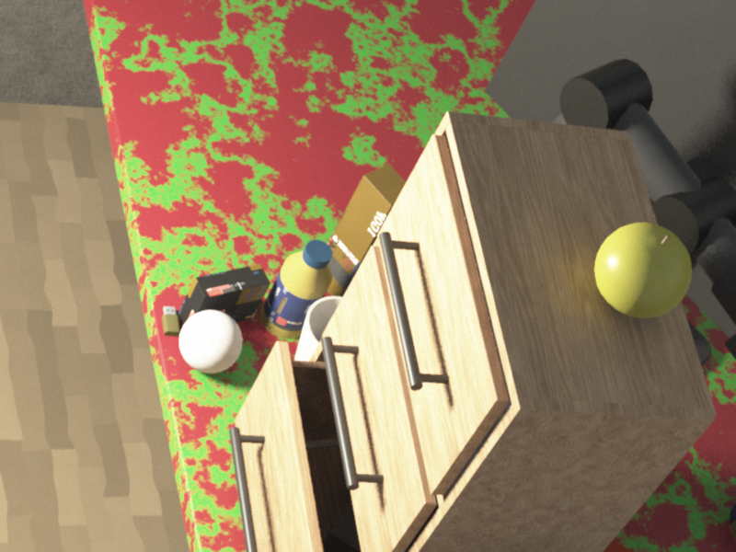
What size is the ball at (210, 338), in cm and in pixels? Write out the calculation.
Physical size ≈ 6.6 cm
Endpoints: (210, 310), (210, 373)
Apparent size = 373 − 310 = 63 px
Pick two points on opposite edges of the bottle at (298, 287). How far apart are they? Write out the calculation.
Physical size ≈ 5.1 cm
Endpoints: (277, 277), (318, 298)
Apparent size = √((318 − 277)² + (298 − 277)²) = 46 px
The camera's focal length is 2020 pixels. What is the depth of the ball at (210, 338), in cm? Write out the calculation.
Depth = focal length × physical size / apparent size = 2020 × 6.6 / 63 = 211.6 cm
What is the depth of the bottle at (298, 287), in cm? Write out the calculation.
Depth = focal length × physical size / apparent size = 2020 × 5.1 / 46 = 224.0 cm
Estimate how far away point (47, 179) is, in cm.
349.3
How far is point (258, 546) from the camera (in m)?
2.010
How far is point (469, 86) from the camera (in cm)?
257.3
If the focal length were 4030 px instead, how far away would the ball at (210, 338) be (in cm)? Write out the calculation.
Depth = focal length × physical size / apparent size = 4030 × 6.6 / 63 = 422.2 cm
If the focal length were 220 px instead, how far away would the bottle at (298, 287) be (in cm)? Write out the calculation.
Depth = focal length × physical size / apparent size = 220 × 5.1 / 46 = 24.4 cm
